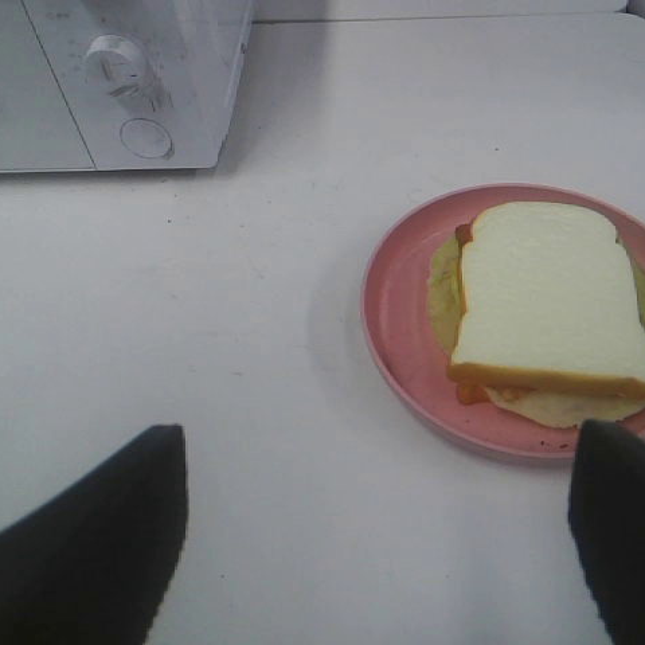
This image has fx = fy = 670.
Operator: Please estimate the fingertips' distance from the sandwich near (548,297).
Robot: 0.283 m
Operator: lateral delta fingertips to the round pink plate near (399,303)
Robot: right: 0.020 m
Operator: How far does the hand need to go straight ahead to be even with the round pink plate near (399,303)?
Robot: 0.305 m
